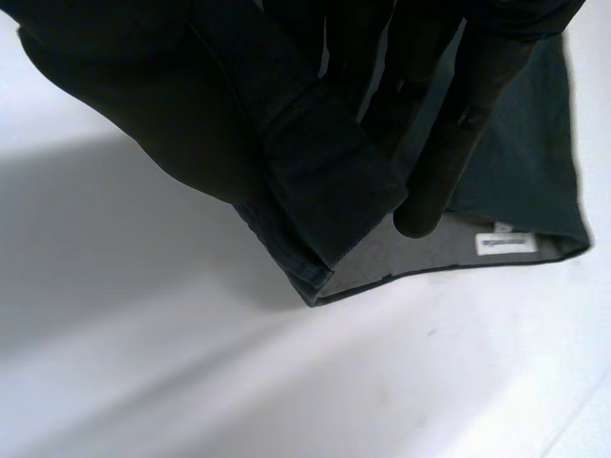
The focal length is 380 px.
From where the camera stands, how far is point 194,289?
18.3cm

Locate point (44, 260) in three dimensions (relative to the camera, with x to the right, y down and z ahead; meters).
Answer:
(-0.111, 0.015, 0.160)

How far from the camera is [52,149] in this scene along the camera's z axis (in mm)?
165

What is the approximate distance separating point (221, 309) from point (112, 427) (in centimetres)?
6.9

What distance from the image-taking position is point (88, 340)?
0.536 feet

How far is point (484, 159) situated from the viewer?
0.287 metres

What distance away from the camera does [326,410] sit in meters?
0.206

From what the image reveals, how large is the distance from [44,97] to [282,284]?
0.143 m

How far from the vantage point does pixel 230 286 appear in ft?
0.629

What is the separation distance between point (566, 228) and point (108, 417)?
34.8cm

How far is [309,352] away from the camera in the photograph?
20.6 cm

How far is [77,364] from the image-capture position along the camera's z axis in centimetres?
16.2

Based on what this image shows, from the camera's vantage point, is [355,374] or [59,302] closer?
[59,302]

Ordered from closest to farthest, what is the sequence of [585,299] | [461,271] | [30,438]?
1. [30,438]
2. [461,271]
3. [585,299]

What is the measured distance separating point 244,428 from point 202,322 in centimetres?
5.7

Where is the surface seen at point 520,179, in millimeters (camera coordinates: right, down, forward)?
(175, -37, 299)

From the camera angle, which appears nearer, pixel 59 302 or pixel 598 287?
pixel 59 302

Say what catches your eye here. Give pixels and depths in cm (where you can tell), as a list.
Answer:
- waistband (325, 199)
- white label (505, 243): 29.4 cm
